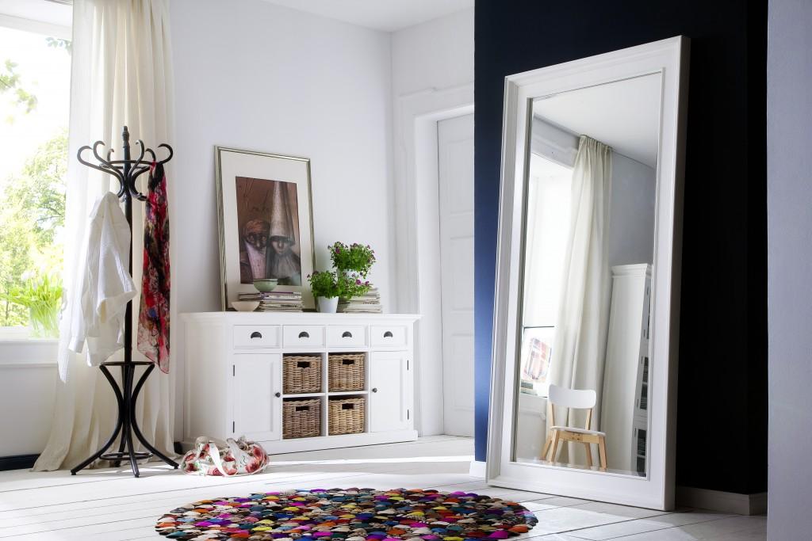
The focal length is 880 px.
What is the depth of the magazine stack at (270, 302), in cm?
548.0
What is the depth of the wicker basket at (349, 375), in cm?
564.5
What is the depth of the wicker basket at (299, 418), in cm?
541.8
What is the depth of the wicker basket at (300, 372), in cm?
541.8
